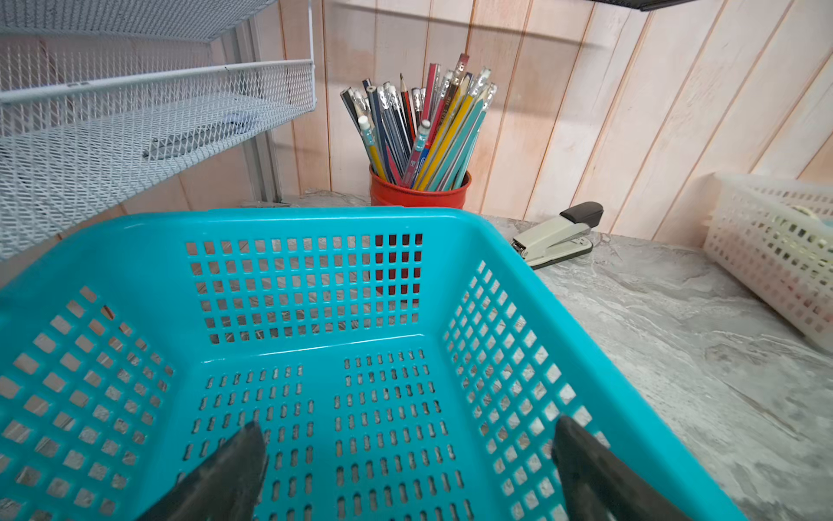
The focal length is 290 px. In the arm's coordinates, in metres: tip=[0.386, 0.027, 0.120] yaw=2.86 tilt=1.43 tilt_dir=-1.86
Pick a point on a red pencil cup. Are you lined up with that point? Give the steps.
Red pencil cup: pixel (420, 189)
Spot straight below the gripper: below the image
Offset right in the image: about 0.013 m
Offset up in the image: about 0.200 m
Image right, in the arm's axes = (cos(yaw), sin(yaw)) = (cos(2.86), sin(2.86)) = (-0.961, 0.278)
Image up, in the arm's axes = (-sin(yaw), cos(yaw)) = (-0.278, -0.961)
Move = offset right * image right + offset up * image up = 0.013 * (-0.961, 0.278) + 0.200 * (-0.278, -0.961) = (-0.068, -0.189) m
Target = tip + move = (0.386, 0.027) + (-0.068, -0.189) = (0.318, -0.162) m
Length of the move = sqrt((-0.068)^2 + (-0.189)^2) = 0.201 m
Lined up (within 0.02 m)? 0.201 >= 0.02, so no
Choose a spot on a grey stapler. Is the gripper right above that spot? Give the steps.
Grey stapler: pixel (557, 235)
Spot straight below the gripper: below the image
Offset right in the image: about 0.196 m
Offset up in the image: about 0.270 m
Image right, in the arm's axes = (cos(yaw), sin(yaw)) = (cos(2.86), sin(2.86)) = (-0.961, 0.278)
Image up, in the arm's axes = (-sin(yaw), cos(yaw)) = (-0.278, -0.961)
Move = offset right * image right + offset up * image up = 0.196 * (-0.961, 0.278) + 0.270 * (-0.278, -0.961) = (-0.263, -0.205) m
Target = tip + move = (0.386, 0.027) + (-0.263, -0.205) = (0.123, -0.178) m
Length of the move = sqrt((-0.263)^2 + (-0.205)^2) = 0.333 m
Lined up (within 0.02 m)? 0.333 >= 0.02, so no
